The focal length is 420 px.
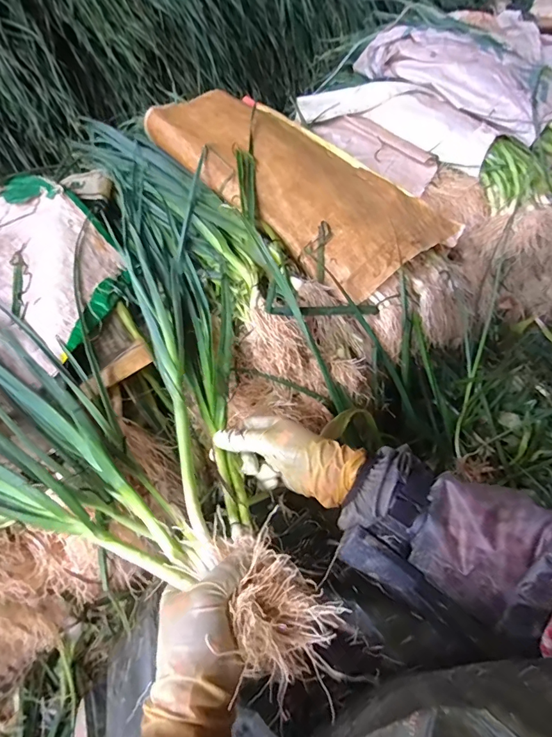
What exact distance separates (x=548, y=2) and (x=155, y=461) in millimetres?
1718

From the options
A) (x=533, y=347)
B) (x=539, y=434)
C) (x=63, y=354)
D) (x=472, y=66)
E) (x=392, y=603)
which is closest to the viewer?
(x=392, y=603)

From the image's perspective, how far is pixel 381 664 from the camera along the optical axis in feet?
1.280

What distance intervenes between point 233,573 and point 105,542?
120 millimetres

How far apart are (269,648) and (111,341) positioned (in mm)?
443

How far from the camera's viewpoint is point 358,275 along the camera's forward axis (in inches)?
25.19

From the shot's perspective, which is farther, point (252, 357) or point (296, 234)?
point (296, 234)

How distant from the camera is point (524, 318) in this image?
1.135 m

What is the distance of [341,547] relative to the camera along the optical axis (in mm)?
378

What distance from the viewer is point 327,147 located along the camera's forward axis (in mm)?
816

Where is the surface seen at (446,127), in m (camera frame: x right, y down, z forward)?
(0.354, -0.499, 0.879)

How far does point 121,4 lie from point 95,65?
0.553 feet

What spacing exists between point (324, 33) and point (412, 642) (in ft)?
5.807

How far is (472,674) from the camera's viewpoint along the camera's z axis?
252 mm

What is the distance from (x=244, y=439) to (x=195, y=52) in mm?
1383

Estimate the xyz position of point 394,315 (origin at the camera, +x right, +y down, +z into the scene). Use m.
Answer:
(0.180, -0.081, 0.645)

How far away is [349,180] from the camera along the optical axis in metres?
0.738

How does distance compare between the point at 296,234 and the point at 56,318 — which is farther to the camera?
the point at 296,234

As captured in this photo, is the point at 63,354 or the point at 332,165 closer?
the point at 63,354

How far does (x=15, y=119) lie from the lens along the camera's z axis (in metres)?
1.104

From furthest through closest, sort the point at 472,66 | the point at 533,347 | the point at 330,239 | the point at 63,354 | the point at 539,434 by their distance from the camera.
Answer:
the point at 533,347 → the point at 472,66 → the point at 539,434 → the point at 330,239 → the point at 63,354

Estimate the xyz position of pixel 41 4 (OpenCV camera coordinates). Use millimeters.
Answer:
(-608, -943, 1097)

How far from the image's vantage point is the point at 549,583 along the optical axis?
1.003ft
